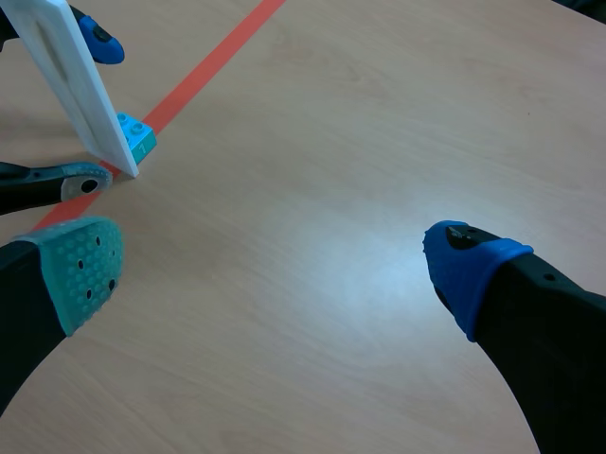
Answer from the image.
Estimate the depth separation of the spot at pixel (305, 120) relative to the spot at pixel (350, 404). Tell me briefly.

About 9.5 centimeters further away.

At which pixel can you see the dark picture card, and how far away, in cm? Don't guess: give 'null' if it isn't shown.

null

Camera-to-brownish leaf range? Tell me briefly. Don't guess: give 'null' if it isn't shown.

null

